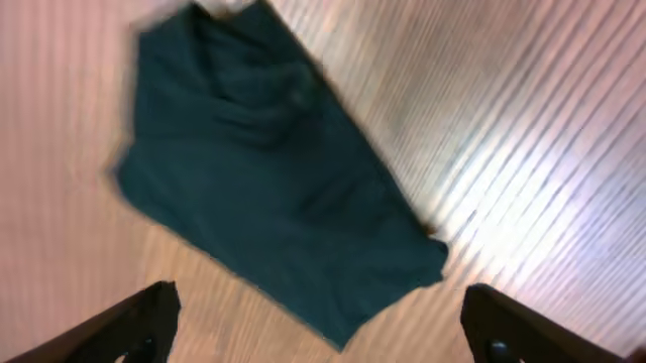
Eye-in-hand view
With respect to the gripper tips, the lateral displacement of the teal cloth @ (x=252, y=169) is 4.3 cm left.
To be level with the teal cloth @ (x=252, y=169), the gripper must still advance 12.0 cm.
